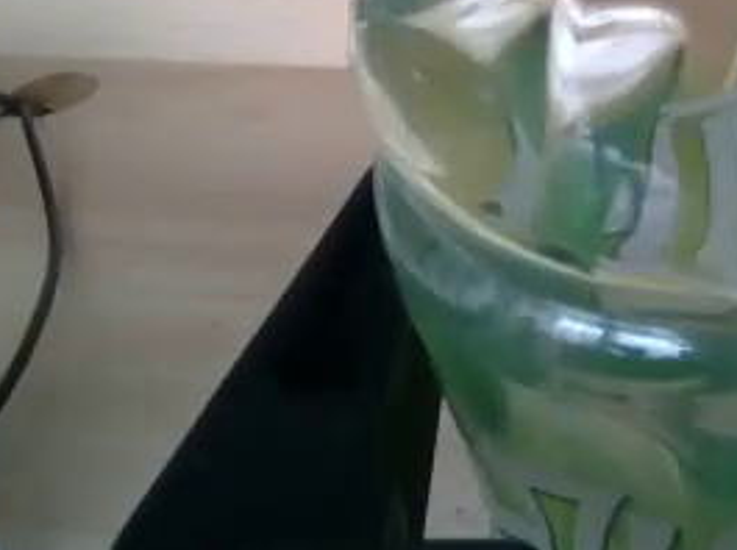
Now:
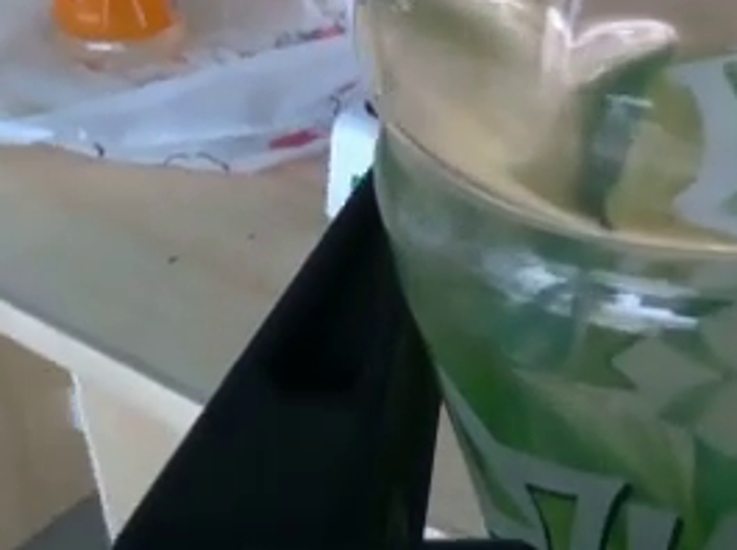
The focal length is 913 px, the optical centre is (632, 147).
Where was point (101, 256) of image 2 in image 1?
out of view
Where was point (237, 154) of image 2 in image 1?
out of view
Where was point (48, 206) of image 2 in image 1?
out of view
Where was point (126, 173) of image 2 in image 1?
out of view
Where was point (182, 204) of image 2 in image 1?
out of view
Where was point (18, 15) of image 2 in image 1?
out of view
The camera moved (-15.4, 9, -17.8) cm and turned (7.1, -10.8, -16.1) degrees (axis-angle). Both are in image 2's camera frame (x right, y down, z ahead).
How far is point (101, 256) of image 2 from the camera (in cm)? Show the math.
Same point in image 1: out of view, so can't triangulate
Depth ≈ 36.9 cm
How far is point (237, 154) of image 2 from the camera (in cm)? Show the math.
Same point in image 1: out of view, so can't triangulate
Depth ≈ 41.8 cm
